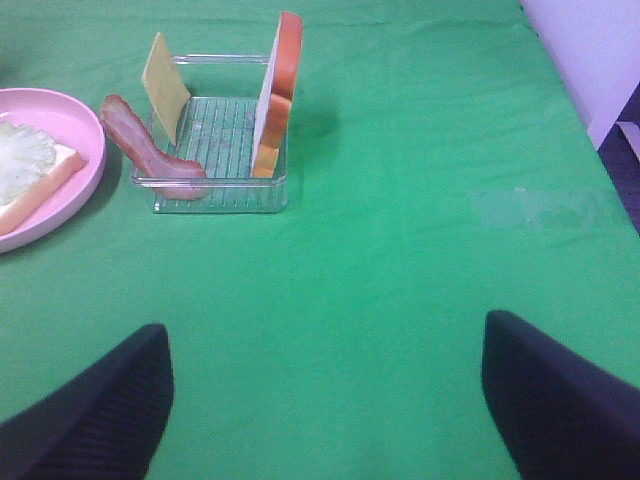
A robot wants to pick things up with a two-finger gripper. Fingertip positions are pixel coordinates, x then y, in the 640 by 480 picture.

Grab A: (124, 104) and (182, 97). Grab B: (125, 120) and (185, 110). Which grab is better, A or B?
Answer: A

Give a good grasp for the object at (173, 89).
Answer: [[140, 107], [180, 55]]

